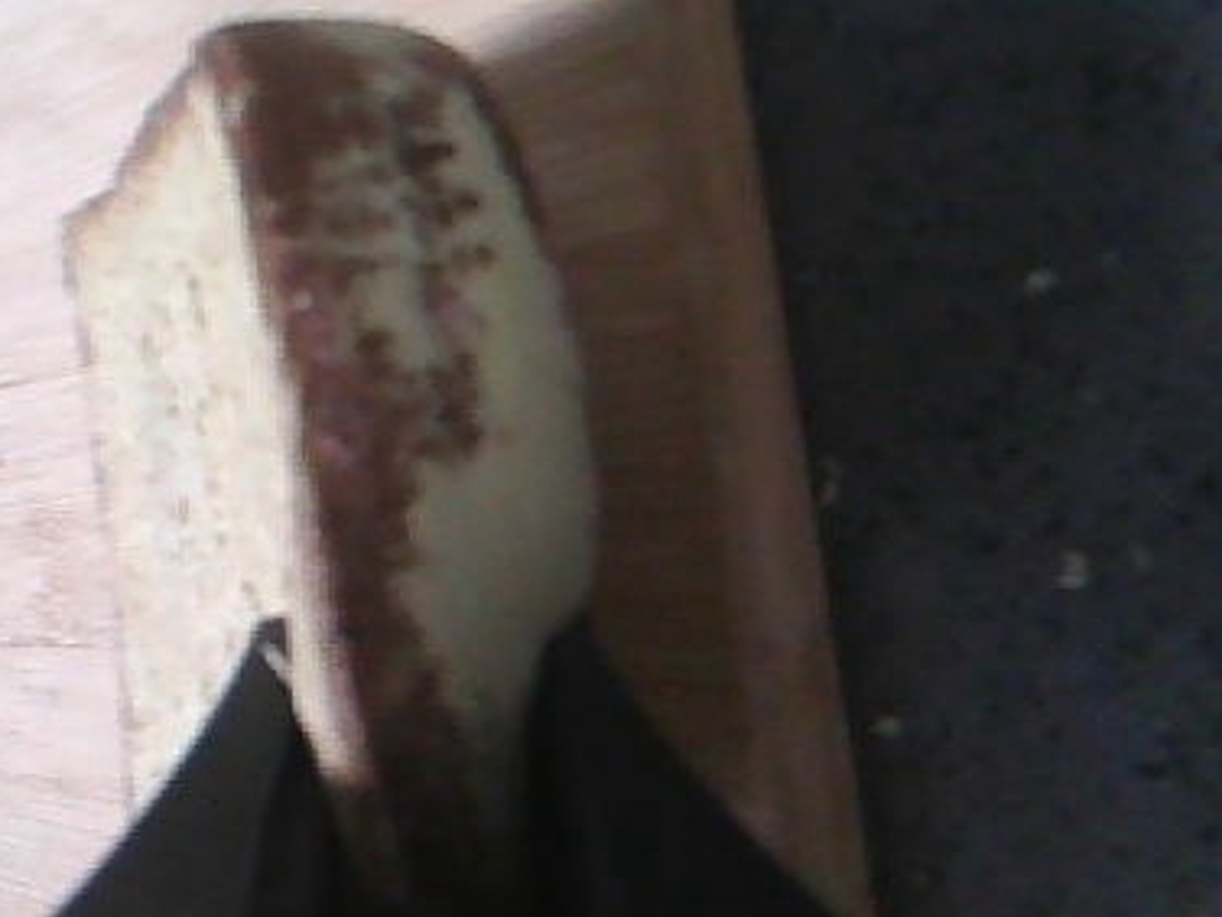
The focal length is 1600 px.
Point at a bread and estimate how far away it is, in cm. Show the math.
Location: (316, 284)
Edges: (287, 25), (397, 896)
Size in the image = √((397 − 287)² + (896 − 25)²) = 878 px
True size ≈ 5.2 cm
Depth = focal length × true size / size in the image = 1600 × 5.2 / 878 = 9.5 cm
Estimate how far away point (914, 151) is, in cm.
16.1
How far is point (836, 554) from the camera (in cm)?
16.8
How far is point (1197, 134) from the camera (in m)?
0.143
